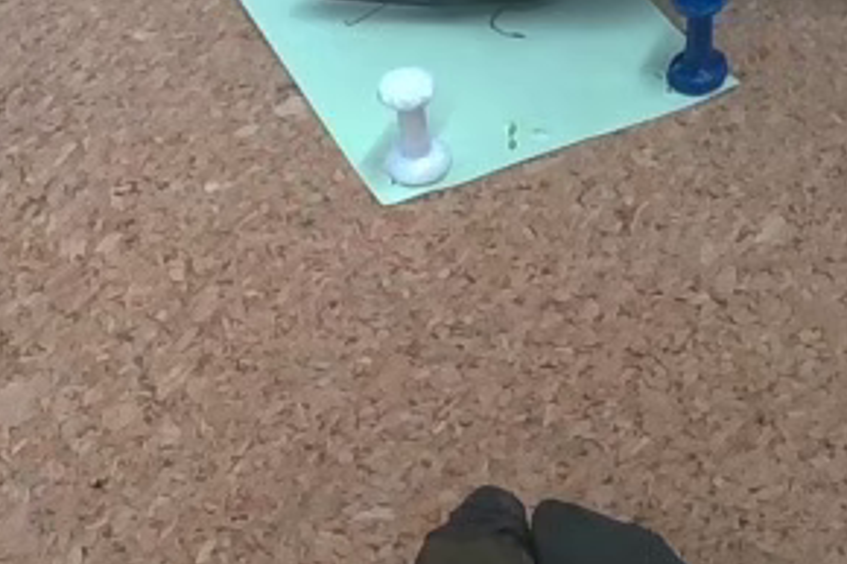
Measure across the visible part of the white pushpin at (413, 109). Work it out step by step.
Actual size ≈ 1.4 cm
Edge pixels: (410, 67), (421, 186)
Apparent size = √((421 - 410)² + (186 - 67)²) = 120 px
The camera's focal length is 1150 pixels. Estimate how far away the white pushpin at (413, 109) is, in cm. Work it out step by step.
Depth = focal length · actual size / apparent size = 1150 · 1.4 / 120 = 13.4 cm
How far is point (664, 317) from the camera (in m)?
0.124
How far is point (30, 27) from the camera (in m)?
0.157
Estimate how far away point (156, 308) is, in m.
0.125
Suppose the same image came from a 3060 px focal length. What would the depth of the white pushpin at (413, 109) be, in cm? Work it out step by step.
Depth = focal length · actual size / apparent size = 3060 · 1.4 / 120 = 35.7 cm
